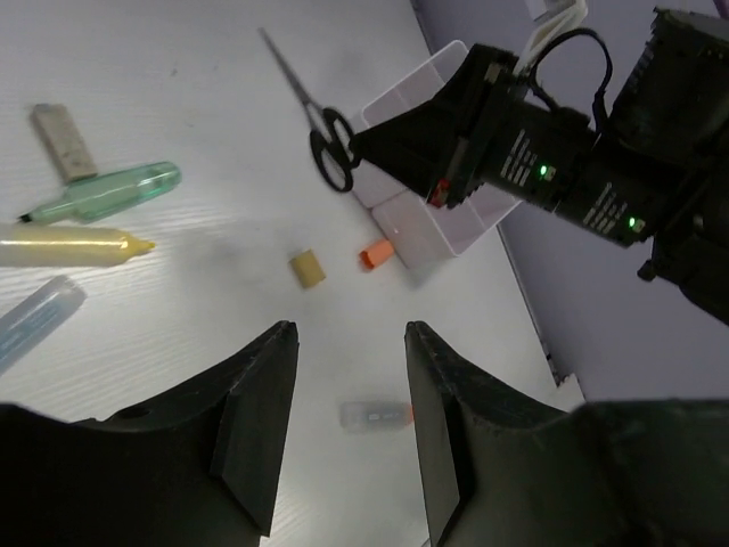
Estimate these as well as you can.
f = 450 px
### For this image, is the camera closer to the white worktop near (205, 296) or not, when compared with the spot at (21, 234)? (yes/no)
no

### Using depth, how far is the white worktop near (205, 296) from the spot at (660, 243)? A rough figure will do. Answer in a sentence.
The actual distance between the white worktop near (205, 296) and the spot at (660, 243) is close to 32 centimeters.

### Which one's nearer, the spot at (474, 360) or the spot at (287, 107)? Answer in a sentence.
Between the spot at (474, 360) and the spot at (287, 107), the one more in the foreground is the spot at (287, 107).

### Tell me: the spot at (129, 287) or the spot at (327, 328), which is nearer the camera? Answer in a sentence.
The spot at (129, 287) and the spot at (327, 328) differ in depth, and the closer of them is the spot at (129, 287).

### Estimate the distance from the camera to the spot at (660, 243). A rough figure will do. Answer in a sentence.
In this image, the depth of the spot at (660, 243) is roughly 25 centimeters.

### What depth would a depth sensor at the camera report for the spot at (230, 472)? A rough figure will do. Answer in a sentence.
The z-distance from the camera to the spot at (230, 472) is 8 centimeters.

